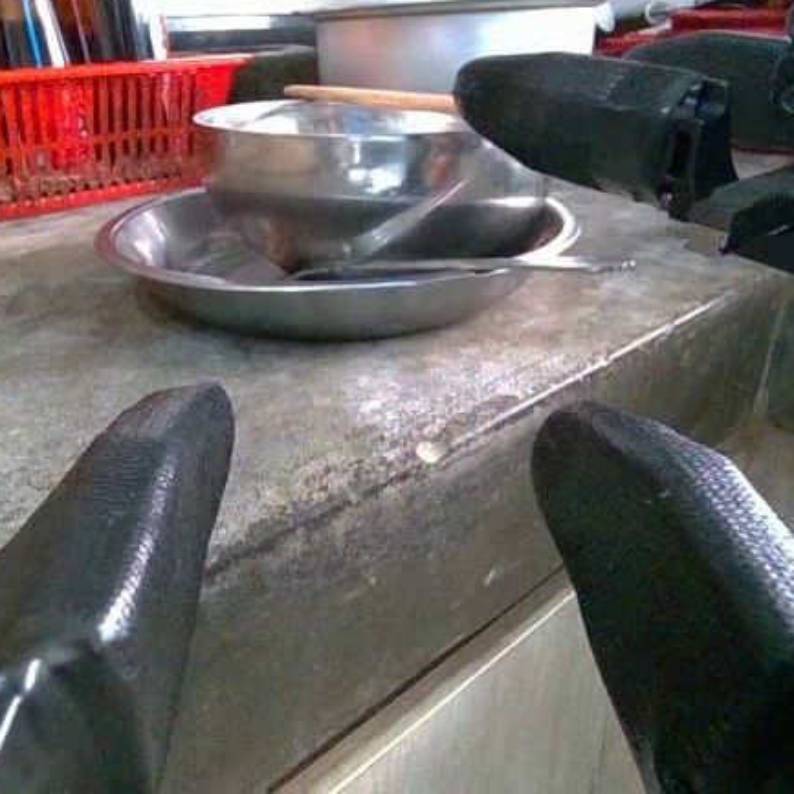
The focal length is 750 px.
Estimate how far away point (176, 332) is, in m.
0.266
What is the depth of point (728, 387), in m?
0.308
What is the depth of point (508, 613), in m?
0.241
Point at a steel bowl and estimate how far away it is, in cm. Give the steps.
Location: (310, 175)
Endpoints: (212, 196), (481, 149)
Span in the image = sqrt((481 - 212)**2 + (196 - 149)**2) = 273 px
Actual span ~ 9.9 cm
Distance = focal length * actual span / span in the image = 750 * 9.9 / 273 = 27.2 cm
